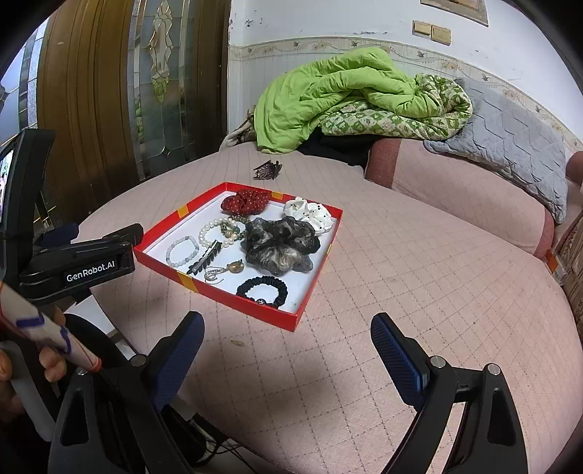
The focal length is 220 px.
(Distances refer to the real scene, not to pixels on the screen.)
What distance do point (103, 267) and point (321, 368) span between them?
206 mm

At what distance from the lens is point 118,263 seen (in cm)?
11.8

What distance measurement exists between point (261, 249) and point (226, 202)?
0.152 meters

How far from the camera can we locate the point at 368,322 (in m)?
0.245

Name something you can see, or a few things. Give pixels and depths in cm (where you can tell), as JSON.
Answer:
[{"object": "black hair tie", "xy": [262, 289]}, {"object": "grey quilted cover", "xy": [510, 138]}, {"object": "red tray", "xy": [160, 239], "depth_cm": 32.7}]

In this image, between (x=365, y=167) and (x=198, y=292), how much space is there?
0.707 meters

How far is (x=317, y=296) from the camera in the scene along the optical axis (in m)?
0.274

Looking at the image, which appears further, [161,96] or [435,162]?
[161,96]

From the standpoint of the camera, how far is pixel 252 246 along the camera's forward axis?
0.916 feet

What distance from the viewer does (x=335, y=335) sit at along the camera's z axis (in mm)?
229

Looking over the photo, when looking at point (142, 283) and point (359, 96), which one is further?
point (359, 96)

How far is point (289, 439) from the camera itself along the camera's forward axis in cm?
14.4

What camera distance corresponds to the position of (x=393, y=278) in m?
0.311

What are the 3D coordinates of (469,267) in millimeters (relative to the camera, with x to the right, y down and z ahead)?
(369, 31, 343)

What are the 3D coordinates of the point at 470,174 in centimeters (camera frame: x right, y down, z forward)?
(57.2, -24.1, 49.4)

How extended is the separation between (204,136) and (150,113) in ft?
1.177

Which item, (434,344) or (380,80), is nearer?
(434,344)

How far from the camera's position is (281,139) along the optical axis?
70.1cm
